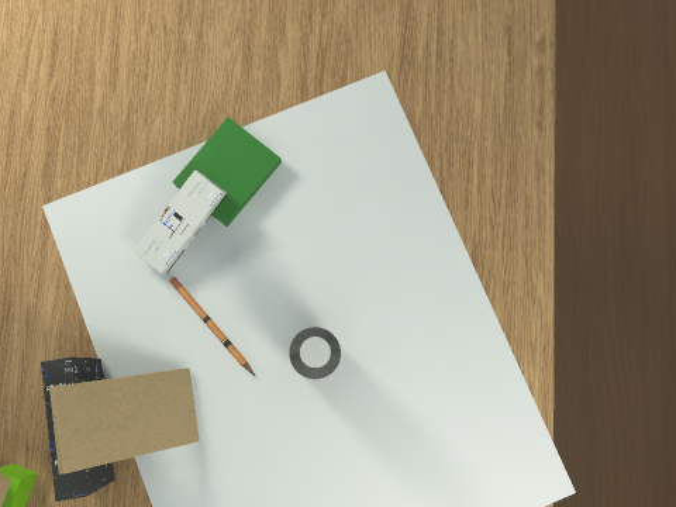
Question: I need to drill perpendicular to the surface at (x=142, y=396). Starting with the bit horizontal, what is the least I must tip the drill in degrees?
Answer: 41

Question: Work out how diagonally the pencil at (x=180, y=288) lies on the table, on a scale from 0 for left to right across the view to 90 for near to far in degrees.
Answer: 48

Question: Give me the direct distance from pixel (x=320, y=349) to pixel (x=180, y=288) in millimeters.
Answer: 212

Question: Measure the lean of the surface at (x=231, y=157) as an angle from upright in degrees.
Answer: 90

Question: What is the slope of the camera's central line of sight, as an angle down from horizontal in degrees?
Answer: 81

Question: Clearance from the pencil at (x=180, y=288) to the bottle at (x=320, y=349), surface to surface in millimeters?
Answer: 44

